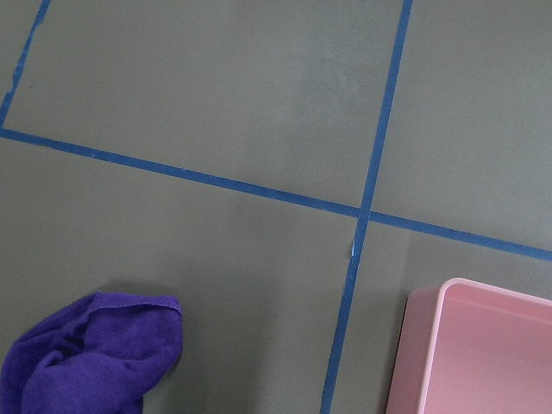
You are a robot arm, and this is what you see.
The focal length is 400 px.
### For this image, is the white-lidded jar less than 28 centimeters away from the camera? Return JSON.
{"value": null}

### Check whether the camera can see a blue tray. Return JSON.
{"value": false}

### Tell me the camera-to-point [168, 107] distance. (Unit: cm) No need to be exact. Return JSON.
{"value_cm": 43}

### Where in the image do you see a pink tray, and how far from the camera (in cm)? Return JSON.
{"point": [483, 354], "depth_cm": 38}

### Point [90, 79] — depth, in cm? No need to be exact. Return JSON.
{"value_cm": 44}

